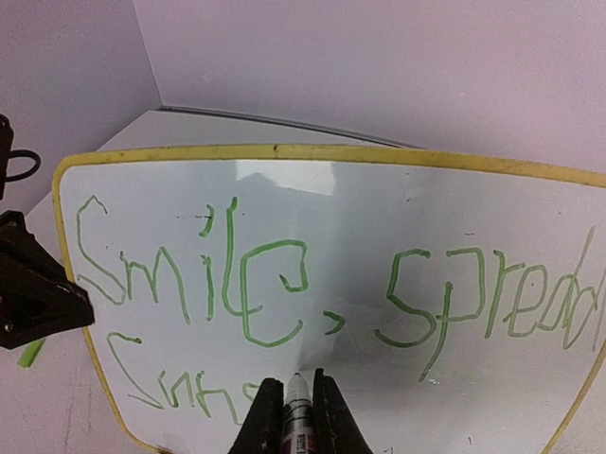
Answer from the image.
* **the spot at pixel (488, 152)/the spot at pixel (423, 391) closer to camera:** spot at pixel (423, 391)
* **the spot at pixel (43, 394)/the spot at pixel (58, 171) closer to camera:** spot at pixel (58, 171)
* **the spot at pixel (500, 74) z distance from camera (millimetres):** 334
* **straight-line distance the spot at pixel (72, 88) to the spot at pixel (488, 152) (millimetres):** 705
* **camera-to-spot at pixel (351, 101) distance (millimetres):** 476
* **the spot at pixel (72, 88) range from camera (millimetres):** 457
